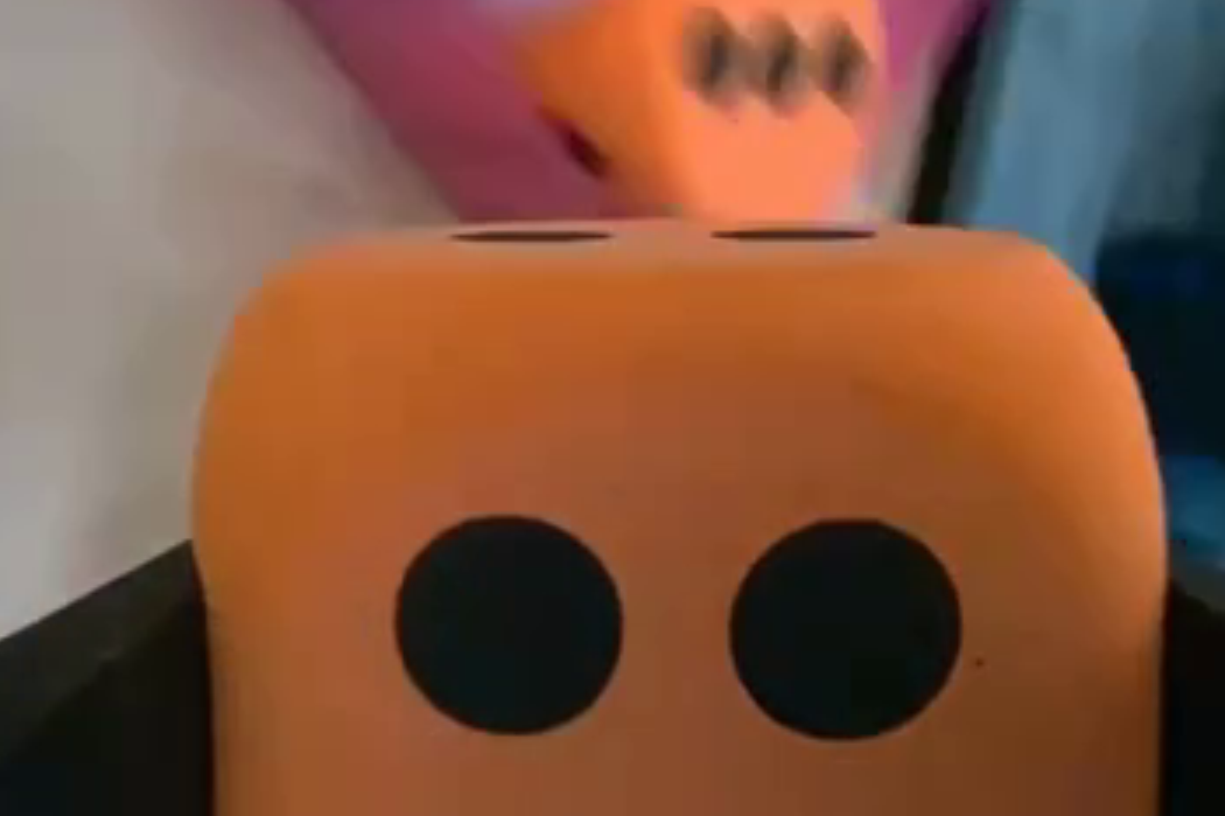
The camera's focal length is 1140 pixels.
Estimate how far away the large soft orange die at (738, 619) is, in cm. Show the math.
Actual size ≈ 7.2 cm
Edge pixels: (211, 619), (1160, 619)
Size in the image = 1160 - 211 = 949 px
Distance from the camera = focal length * actual size / size in the image = 1140 * 7.2 / 949 = 8.6 cm
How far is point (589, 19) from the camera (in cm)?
19.9
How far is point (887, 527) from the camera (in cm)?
8.2
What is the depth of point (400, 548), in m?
0.083
